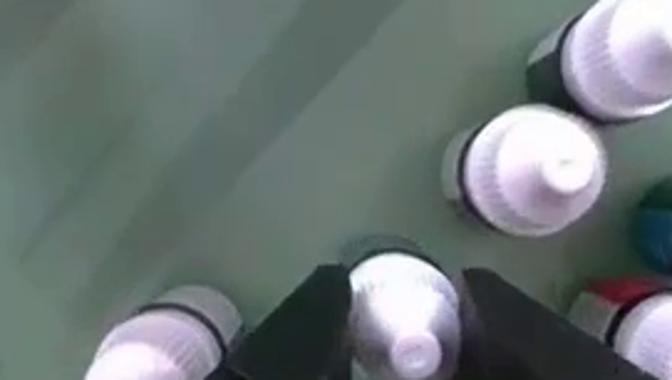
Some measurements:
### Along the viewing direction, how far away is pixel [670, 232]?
Maybe 12.7 centimeters.

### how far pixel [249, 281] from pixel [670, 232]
Just about 7.3 centimeters.

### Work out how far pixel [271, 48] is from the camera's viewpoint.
Depth: 14.6 centimeters.

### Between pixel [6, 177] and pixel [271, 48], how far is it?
They're about 5.4 centimeters apart.

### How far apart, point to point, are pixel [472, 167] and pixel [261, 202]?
approx 4.7 centimeters

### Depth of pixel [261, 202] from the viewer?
It's 14.7 centimeters away.

